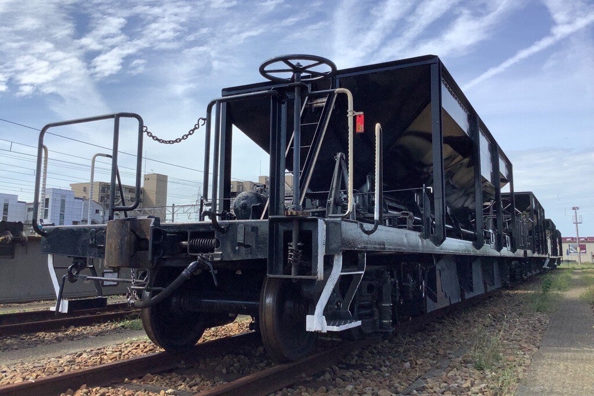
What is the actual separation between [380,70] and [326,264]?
274cm

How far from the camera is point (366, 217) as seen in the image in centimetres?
542

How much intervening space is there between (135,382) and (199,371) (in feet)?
1.98

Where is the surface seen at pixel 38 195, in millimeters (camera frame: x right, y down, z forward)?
(-2291, -26, 4254)

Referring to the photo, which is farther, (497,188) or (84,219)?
(497,188)

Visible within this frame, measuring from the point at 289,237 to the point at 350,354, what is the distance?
6.50 feet

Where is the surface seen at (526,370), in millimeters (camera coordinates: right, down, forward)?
(2140, 1612, 4477)

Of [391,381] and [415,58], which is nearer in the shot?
[391,381]

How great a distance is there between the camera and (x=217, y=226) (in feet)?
11.8

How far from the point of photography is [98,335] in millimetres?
6457

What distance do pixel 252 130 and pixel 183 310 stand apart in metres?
2.76

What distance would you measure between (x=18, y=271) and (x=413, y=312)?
8.49 meters

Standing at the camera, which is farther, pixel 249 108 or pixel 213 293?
pixel 249 108

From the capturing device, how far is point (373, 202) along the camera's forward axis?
233 inches

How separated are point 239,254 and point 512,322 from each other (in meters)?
5.65

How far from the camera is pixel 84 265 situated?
177 inches

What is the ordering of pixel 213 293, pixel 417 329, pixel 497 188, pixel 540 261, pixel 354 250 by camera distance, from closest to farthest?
pixel 354 250
pixel 213 293
pixel 417 329
pixel 497 188
pixel 540 261

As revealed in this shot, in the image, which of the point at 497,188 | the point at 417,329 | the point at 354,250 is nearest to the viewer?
the point at 354,250

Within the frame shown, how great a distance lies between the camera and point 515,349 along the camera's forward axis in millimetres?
5484

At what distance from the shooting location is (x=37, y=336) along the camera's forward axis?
629 centimetres

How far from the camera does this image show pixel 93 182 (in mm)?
4797

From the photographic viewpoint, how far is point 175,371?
436cm

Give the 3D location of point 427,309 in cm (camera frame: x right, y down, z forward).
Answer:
(152, 130, 559)
